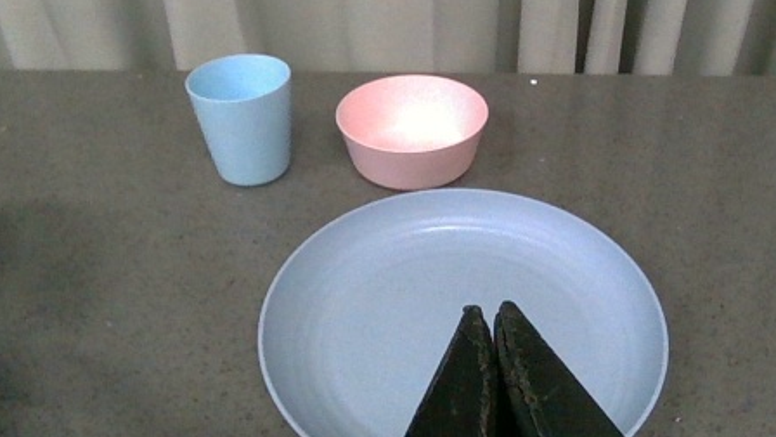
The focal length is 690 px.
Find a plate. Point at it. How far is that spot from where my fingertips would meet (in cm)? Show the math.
Where the fingertips would meet: at (487, 322), depth ≈ 10.0 cm
Plate: at (366, 302), depth ≈ 42.7 cm
Ahead = object depth − fingertip depth = 42.7 − 10.0 = 32.7 cm
Right of the fingertips ≈ -4.9 cm
Down from the fingertips ≈ 6.1 cm
Straight-line distance = √(ahead² + right² + down²) = √(32.7² + (-4.9)² + 6.1²) = 33.6 cm
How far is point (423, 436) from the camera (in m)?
0.072
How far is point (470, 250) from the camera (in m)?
0.469
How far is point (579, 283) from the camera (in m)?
0.438
